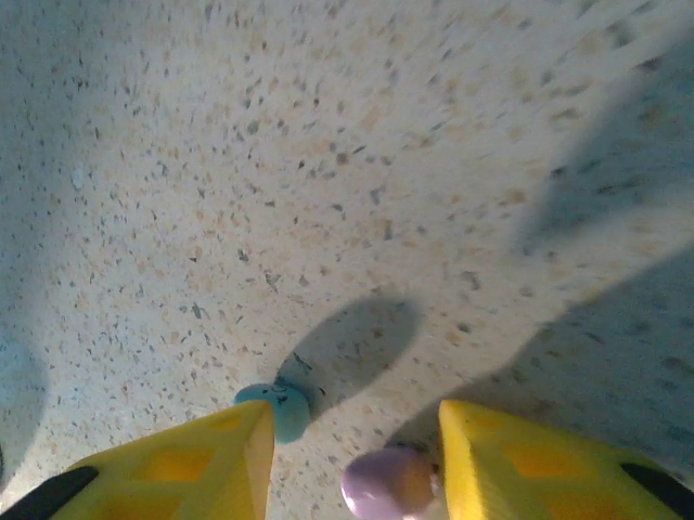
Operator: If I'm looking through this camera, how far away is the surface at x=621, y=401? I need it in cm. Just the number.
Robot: 8.1
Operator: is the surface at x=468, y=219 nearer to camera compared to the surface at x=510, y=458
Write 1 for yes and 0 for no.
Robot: 0
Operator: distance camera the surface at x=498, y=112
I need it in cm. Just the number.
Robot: 8.5
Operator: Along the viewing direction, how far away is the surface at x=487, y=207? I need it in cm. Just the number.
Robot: 8.8
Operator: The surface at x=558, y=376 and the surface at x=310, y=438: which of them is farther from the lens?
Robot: surface at x=310, y=438
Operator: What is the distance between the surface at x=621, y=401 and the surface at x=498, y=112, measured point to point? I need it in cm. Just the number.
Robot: 6.1
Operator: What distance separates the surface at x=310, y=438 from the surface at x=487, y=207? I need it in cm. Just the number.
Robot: 7.7
